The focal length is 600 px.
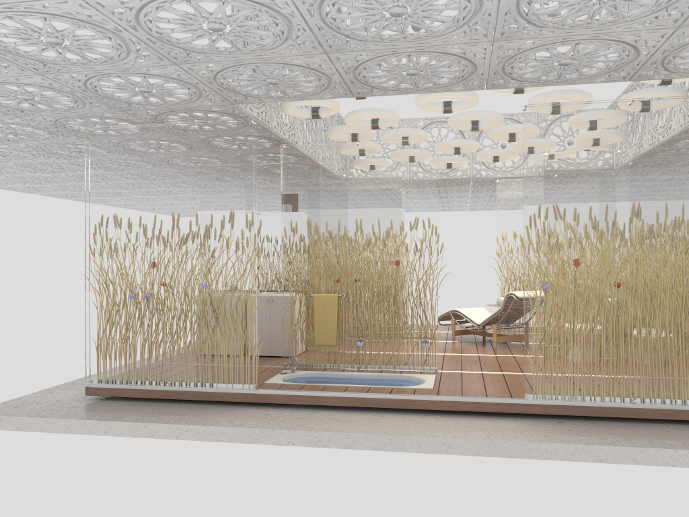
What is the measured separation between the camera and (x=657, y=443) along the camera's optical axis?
14.9ft

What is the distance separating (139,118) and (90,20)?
2.66m

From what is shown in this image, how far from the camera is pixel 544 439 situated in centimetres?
466

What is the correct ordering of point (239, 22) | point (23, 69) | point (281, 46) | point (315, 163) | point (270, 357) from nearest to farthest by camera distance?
point (239, 22) < point (281, 46) < point (23, 69) < point (315, 163) < point (270, 357)

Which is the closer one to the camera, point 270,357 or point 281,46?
point 281,46

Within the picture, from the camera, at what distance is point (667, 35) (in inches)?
163

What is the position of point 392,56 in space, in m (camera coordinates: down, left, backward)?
(-1.54, -0.37, -4.57)

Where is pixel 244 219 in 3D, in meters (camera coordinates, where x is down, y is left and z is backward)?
(-0.37, 0.96, -5.75)

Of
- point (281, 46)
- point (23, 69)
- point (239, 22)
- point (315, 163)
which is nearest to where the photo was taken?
point (239, 22)

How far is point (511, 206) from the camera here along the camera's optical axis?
10.1 metres

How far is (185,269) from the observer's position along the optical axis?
586 cm

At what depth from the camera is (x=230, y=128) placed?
5.78m

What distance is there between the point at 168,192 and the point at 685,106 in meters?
4.73

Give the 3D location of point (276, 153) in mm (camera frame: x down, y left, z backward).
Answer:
(-1511, 986, -8618)

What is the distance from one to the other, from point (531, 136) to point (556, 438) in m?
2.54

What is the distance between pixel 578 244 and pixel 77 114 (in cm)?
514

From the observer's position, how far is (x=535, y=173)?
17.2 feet

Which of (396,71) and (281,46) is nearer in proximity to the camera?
(281,46)

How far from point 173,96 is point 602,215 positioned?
403 cm

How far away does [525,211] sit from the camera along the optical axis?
5.25 meters

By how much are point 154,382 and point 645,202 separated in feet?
15.9

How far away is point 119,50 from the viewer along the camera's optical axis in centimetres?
438
